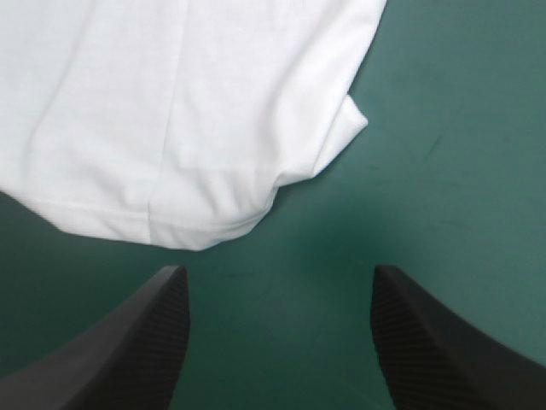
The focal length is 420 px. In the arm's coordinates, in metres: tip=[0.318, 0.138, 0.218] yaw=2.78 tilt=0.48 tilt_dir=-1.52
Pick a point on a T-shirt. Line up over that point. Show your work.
T-shirt: at (158, 119)
Going straight down, the gripper lands at: (317, 256)
Error right in the picture ≈ -0.104 m
Error up in the picture ≈ 0.085 m
Picture right, in the arm's axes = (cos(yaw), sin(yaw)) = (cos(2.78), sin(2.78)) = (-0.935, 0.354)
Picture up, in the arm's axes = (-sin(yaw), cos(yaw)) = (-0.354, -0.935)
Move = error right × picture right + error up × picture up = -0.104 × (-0.935, 0.354) + 0.085 × (-0.354, -0.935) = (0.067, -0.116) m
Target = tip + move = (0.318, 0.138) + (0.067, -0.116) = (0.385, 0.022) m
Length of the move = √(0.067² + (-0.116)²) = 0.134 m
Lined up already (within 0.02 m)? 0.134 ≥ 0.02, so no
